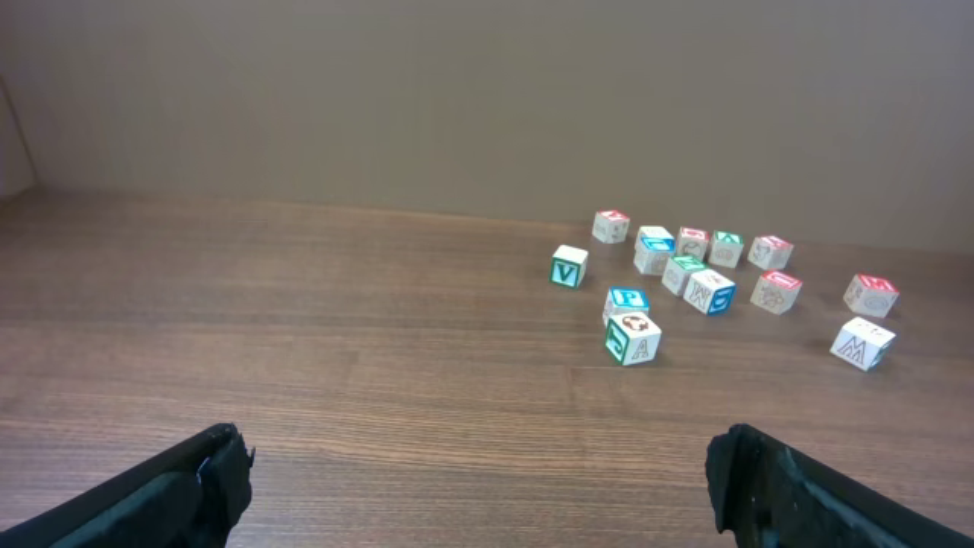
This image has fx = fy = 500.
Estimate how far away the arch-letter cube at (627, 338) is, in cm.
39.6
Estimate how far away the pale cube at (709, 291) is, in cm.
46.8
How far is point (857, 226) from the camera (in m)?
0.629
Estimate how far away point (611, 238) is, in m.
0.585
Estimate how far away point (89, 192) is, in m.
0.602
